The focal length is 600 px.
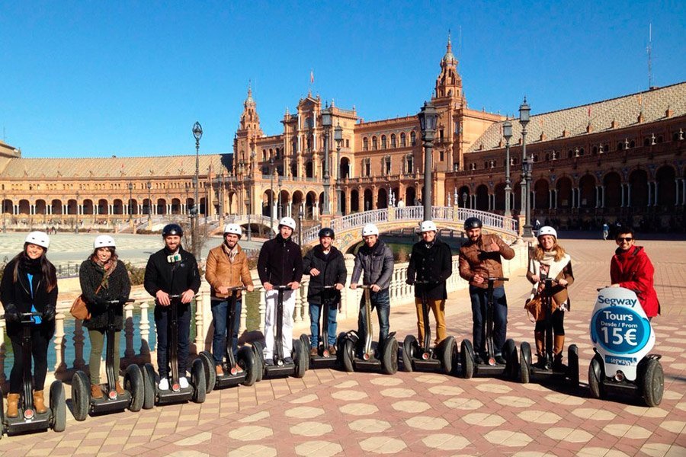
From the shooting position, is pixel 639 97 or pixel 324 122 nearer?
pixel 324 122

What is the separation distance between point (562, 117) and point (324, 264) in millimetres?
63917

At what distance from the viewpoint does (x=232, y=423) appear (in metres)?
5.63

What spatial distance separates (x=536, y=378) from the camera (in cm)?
678

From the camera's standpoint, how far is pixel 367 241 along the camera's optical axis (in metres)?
7.31

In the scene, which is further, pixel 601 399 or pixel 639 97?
pixel 639 97

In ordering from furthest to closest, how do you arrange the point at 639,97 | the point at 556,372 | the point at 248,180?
1. the point at 248,180
2. the point at 639,97
3. the point at 556,372

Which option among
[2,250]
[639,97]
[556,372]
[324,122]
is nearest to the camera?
[556,372]

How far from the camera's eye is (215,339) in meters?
6.78

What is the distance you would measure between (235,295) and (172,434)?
71.5 inches

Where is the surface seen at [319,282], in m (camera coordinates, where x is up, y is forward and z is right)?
(-0.67, 7.43, -0.29)

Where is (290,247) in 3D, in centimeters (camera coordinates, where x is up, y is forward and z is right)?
(-22, 716, -63)

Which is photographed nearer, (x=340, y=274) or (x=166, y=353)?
(x=166, y=353)

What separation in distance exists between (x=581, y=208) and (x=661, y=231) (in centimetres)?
1036

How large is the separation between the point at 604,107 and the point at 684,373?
59.2 meters

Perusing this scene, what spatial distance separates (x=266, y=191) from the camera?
76.4m

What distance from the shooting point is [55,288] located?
546 centimetres

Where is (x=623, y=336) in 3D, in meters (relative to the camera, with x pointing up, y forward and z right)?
(-1.08, 5.98, 2.81)

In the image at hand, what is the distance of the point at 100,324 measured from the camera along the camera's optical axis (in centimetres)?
579

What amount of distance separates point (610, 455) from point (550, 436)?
21.2 inches

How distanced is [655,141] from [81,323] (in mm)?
52512

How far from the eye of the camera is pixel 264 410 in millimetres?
6035

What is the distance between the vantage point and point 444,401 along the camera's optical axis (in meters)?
6.27
